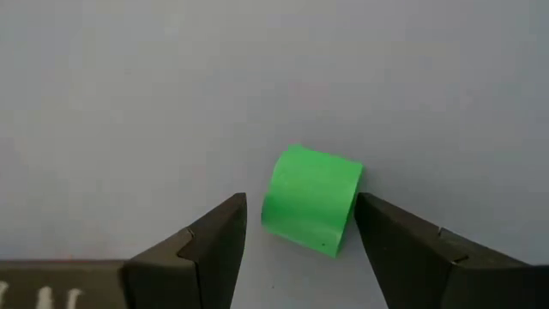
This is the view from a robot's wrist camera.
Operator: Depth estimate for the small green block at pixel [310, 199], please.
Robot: 9.6 centimeters.
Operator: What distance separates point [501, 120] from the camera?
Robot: 9.4 centimeters.
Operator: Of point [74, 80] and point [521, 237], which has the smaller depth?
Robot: Point [521, 237].
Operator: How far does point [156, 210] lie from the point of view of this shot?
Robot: 13.7 centimeters.
